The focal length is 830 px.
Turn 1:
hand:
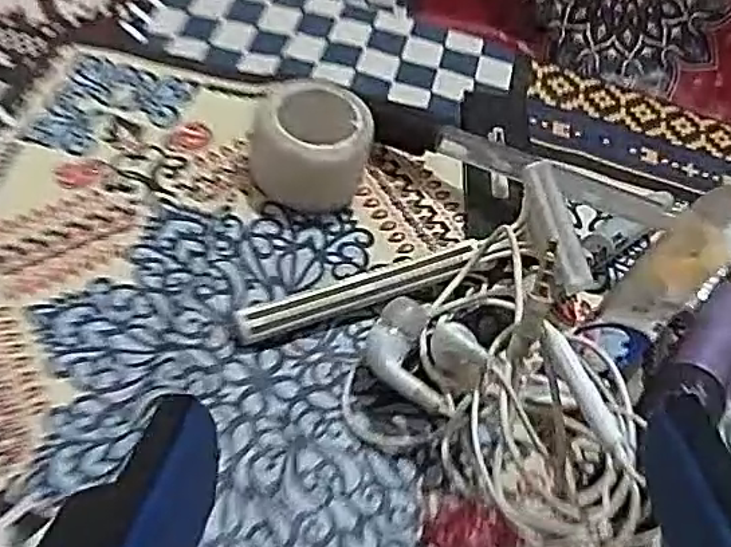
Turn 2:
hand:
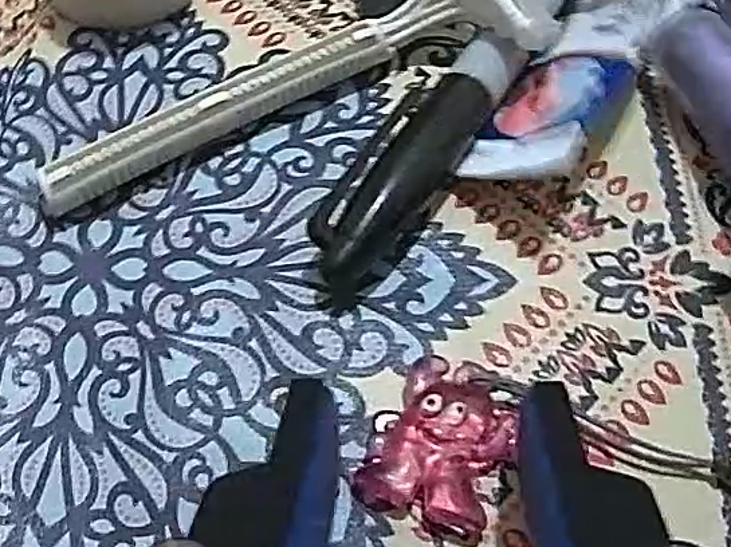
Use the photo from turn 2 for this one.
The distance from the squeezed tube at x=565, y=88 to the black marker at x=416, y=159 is four centimetres.
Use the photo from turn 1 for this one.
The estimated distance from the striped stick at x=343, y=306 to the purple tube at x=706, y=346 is eleven centimetres.
